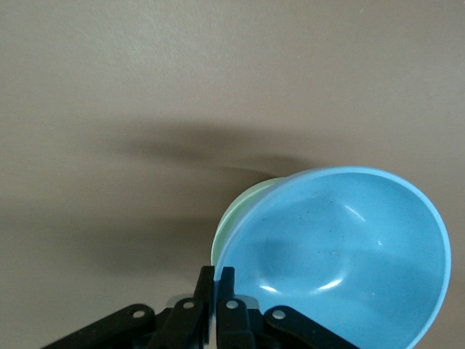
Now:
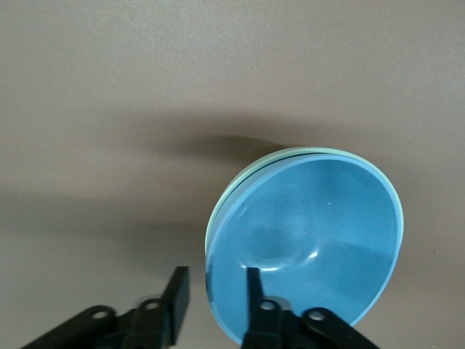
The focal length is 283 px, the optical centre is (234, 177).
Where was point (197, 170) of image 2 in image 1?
[198, 197]
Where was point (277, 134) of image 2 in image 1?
[262, 165]
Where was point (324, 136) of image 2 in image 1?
[300, 165]
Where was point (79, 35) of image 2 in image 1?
[102, 93]
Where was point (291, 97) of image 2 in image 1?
[273, 136]
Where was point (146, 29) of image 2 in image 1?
[156, 87]
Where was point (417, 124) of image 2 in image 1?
[371, 153]
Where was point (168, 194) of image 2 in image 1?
[173, 217]
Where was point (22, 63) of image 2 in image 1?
[53, 116]
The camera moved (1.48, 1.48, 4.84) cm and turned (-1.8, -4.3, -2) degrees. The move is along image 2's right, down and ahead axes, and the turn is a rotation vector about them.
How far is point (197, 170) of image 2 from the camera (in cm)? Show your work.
In image 1: (198, 197)
Lens distortion: small
Without the rotation = (198, 197) rotated by (1.8, 4.3, 2) degrees = (219, 187)
Shift in x = 219 − 197 = 22 px
Pixels from centre = 219 − 234 = -15 px
Depth = (focal length × move right − pixels from centre × move ahead) ÷ shift = (283 × 1.48 − (-15) × 4.84) ÷ 22 = (418.84 − (-72.6)) ÷ 22 = 491.44 ÷ 22 = 22.3 cm
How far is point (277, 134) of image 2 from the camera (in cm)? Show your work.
In image 1: (262, 165)
Lens distortion: small
Without the rotation = (262, 165) rotated by (1.8, 4.3, 2) degrees = (284, 157)
Shift in y = 157 − 134 = 23 px
Pixels from centre = 157 − 177 = -20 px
Depth = (focal length × move down − pixels from centre × move ahead) ÷ shift = (283 × 1.48 − (-20) × 4.84) ÷ 23 = (418.84 − (-96.8)) ÷ 23 = 515.64 ÷ 23 = 22.4 cm
